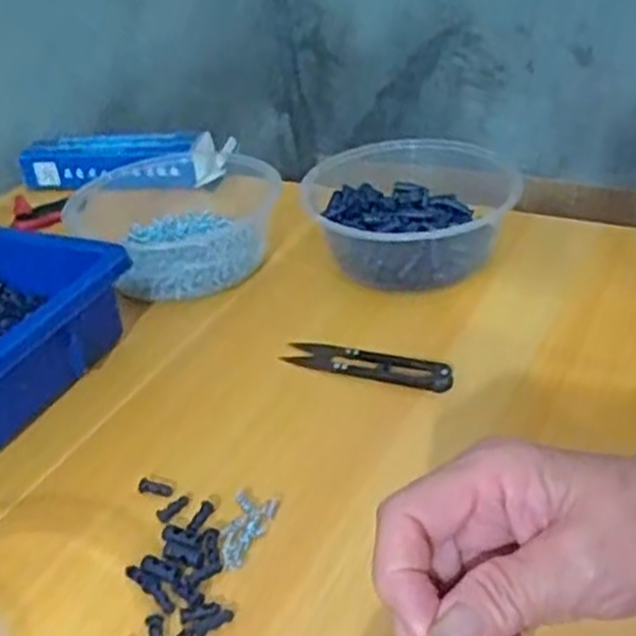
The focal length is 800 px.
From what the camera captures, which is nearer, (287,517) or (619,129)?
(287,517)

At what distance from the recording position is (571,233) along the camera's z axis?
1.868 ft

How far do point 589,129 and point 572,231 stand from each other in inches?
17.55

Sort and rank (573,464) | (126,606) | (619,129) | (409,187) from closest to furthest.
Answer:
(573,464) → (126,606) → (409,187) → (619,129)

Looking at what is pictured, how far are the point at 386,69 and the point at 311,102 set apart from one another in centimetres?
11.1

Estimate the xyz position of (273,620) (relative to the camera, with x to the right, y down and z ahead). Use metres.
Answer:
(-0.018, 0.124, 0.322)

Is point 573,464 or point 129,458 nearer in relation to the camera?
point 573,464

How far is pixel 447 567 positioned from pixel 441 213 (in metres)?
0.340

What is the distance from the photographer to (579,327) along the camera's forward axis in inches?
18.84

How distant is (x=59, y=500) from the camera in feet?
1.299

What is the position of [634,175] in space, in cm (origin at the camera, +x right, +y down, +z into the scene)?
(40.3, -18.1, 100.9)

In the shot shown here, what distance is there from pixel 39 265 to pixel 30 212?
153mm

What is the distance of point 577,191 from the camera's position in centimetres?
98.8

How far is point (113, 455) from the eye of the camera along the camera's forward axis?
419 millimetres

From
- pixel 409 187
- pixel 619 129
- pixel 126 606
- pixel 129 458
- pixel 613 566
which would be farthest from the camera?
pixel 619 129

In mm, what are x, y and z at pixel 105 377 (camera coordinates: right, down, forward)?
(-127, 36, 483)

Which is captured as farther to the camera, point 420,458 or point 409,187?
point 409,187

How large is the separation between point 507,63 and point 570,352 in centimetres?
56.0

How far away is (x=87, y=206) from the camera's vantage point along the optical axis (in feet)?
2.179

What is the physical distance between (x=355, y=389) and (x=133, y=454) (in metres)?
0.124

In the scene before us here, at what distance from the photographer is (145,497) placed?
1.277 feet

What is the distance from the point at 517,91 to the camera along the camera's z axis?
94.1 cm

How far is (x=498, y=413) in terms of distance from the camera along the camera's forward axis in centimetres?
41.7
